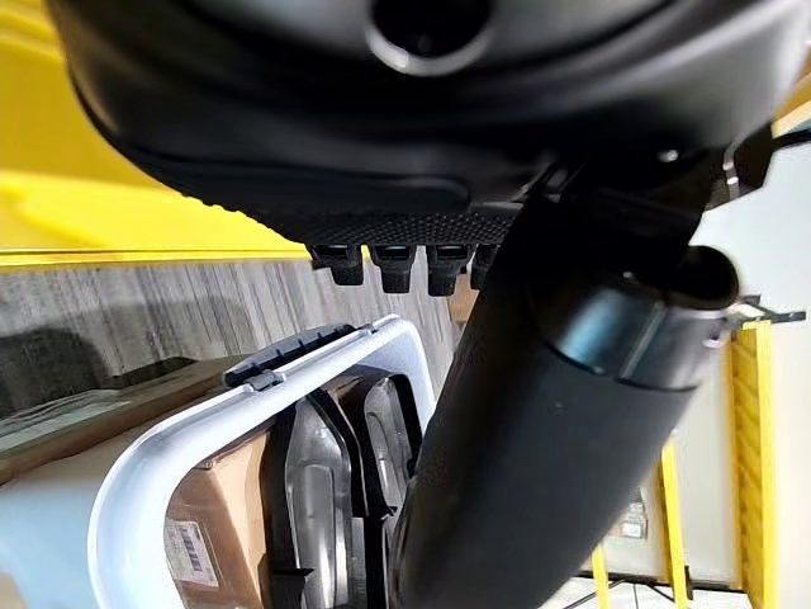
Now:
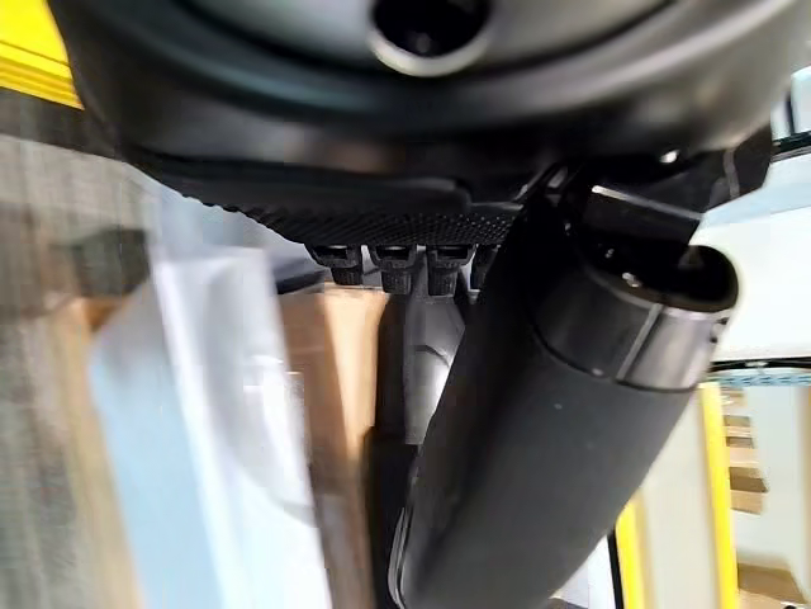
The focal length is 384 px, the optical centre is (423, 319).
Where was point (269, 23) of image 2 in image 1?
on the gripper
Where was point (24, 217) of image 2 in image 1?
out of view
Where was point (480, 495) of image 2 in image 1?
on the gripper
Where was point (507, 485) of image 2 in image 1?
on the gripper
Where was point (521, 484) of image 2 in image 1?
on the gripper
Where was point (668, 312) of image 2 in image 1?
on the gripper
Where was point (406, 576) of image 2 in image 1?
on the gripper
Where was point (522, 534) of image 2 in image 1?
on the gripper
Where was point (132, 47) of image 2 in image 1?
on the gripper
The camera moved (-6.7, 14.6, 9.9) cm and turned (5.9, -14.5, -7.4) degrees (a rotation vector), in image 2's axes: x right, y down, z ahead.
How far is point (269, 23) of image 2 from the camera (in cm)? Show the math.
In image 1: it moves with the camera, so can't triangulate
Estimated depth ≈ 3.8 cm
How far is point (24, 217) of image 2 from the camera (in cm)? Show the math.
In image 1: out of view, so can't triangulate
Estimated depth ≈ 55.7 cm
